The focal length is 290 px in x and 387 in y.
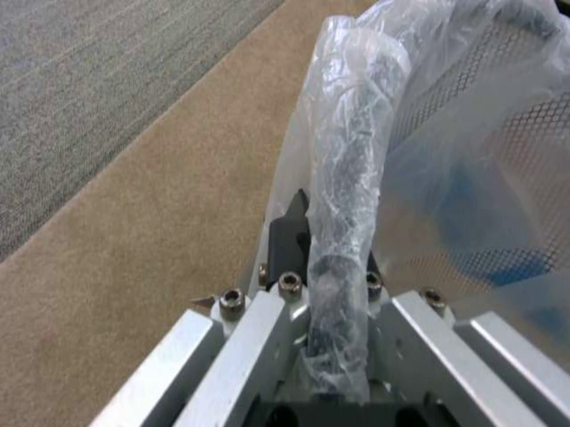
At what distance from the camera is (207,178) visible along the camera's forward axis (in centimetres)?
45.8

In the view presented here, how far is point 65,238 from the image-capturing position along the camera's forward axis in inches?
14.56

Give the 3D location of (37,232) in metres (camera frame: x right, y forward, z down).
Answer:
(-0.319, 0.367, 0.018)

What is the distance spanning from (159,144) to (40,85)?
9.12 inches

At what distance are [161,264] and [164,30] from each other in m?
0.45

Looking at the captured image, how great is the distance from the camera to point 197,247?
0.40 metres

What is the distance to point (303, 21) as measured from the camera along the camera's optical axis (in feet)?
2.49

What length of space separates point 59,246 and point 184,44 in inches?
15.93

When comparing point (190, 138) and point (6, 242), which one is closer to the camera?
point (6, 242)

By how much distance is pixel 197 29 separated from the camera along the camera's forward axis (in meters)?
0.66

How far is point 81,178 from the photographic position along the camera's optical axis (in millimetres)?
420

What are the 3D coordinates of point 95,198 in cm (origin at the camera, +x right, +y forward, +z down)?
(-26.7, 40.6, -1.6)

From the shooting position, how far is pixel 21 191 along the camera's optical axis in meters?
0.39

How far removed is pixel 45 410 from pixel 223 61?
0.52m

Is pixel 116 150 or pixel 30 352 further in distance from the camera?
pixel 116 150

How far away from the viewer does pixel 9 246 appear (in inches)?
14.01

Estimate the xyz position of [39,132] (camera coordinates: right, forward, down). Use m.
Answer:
(-0.383, 0.446, -0.095)

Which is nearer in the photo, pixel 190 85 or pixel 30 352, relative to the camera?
pixel 30 352

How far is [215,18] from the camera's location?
0.69 m

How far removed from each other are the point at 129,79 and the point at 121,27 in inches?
5.50

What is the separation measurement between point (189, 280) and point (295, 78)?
41.2 centimetres
